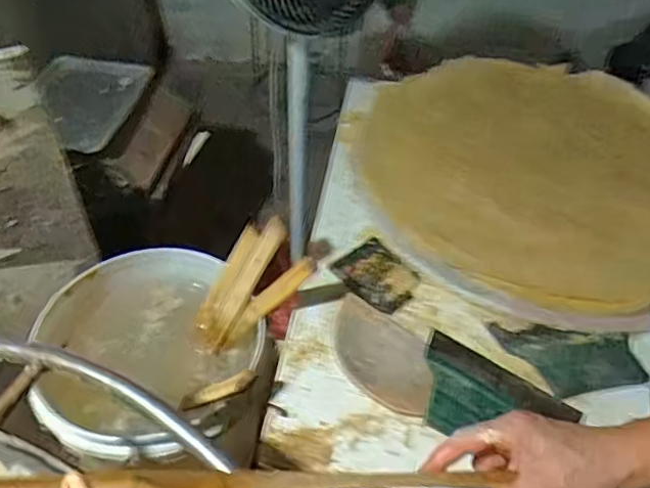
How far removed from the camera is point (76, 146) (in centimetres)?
113.9

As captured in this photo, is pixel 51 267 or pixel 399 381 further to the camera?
pixel 51 267

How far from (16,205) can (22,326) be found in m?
0.22

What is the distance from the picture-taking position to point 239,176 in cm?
162.6

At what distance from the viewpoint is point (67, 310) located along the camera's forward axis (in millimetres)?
789

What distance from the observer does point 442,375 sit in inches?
27.56

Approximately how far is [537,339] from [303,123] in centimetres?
84.3

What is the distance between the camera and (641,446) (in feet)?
1.31

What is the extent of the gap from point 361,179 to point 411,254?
16.0cm

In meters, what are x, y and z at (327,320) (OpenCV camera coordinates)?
(0.004, 0.101, 0.765)

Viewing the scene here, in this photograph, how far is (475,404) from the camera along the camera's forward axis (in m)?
0.68

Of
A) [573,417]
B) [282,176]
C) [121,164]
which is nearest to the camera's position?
[573,417]

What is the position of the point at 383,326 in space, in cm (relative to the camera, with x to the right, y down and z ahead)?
(7.6, 10.6, 74.4)

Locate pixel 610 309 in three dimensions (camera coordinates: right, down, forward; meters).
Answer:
(0.390, 0.089, 0.786)

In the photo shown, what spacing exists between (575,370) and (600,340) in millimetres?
66

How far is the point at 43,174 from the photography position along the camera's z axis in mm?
769

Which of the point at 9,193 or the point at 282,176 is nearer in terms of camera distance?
the point at 9,193

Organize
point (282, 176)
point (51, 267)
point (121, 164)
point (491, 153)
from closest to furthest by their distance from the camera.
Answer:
point (51, 267) < point (491, 153) < point (121, 164) < point (282, 176)

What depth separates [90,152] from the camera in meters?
1.15

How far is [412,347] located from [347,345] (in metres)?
0.08

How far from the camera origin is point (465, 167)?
0.99 metres

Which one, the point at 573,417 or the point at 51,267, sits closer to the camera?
the point at 573,417

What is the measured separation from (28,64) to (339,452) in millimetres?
576
